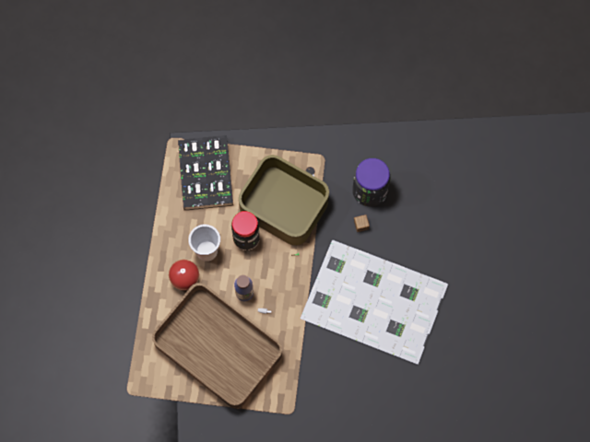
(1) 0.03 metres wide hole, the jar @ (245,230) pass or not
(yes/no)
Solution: no
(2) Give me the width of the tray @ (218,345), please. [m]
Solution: 0.19 metres
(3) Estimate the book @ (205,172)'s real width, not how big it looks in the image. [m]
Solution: 0.12 metres
